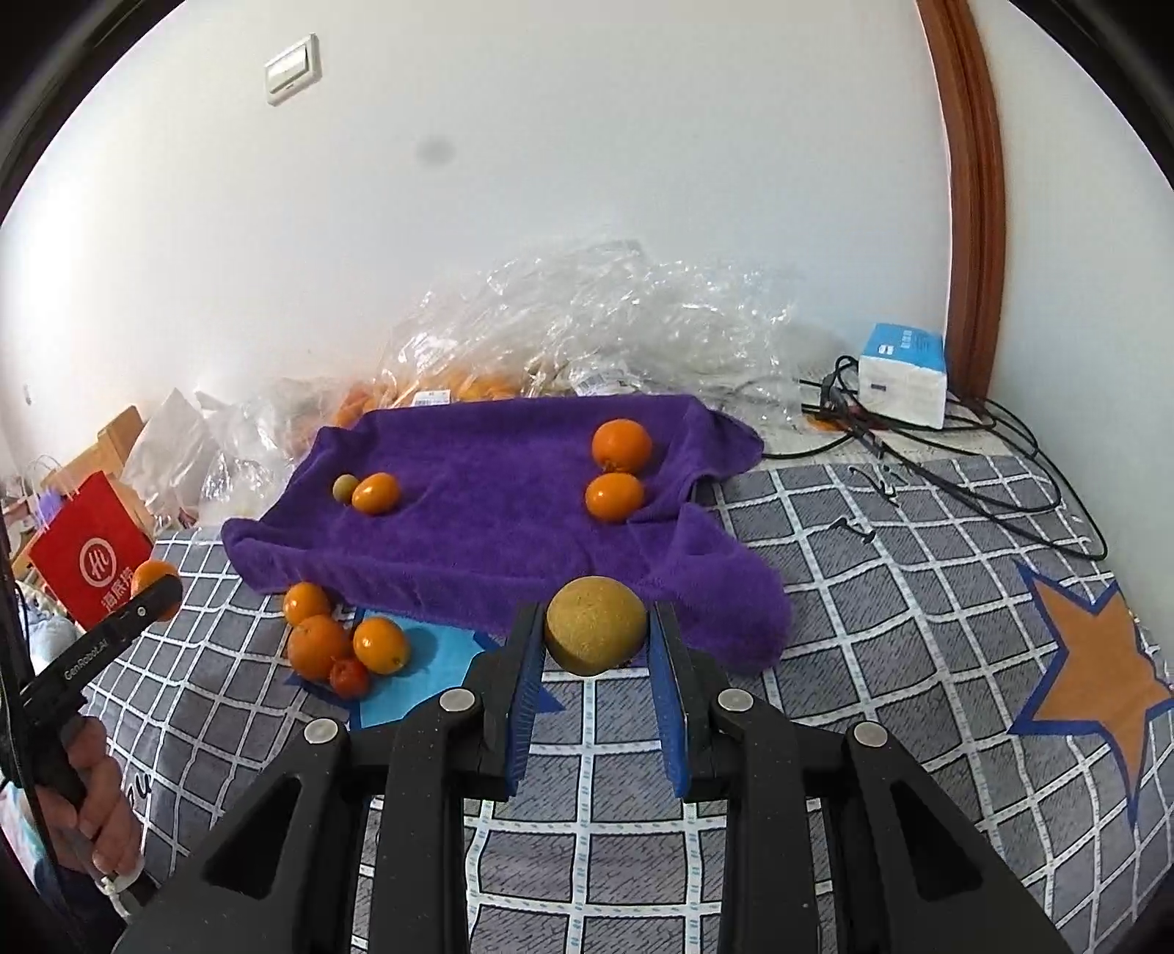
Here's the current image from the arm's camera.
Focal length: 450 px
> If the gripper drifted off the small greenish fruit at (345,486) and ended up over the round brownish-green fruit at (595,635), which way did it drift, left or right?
right
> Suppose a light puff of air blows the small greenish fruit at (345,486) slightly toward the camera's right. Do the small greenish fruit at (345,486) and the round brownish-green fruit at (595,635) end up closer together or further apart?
closer together
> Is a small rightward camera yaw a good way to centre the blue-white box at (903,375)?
yes
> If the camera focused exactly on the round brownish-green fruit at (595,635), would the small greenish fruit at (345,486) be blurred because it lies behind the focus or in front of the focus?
behind the focus
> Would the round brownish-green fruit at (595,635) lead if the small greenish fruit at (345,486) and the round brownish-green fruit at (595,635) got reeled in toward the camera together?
yes
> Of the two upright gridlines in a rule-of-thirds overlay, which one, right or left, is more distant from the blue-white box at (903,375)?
left
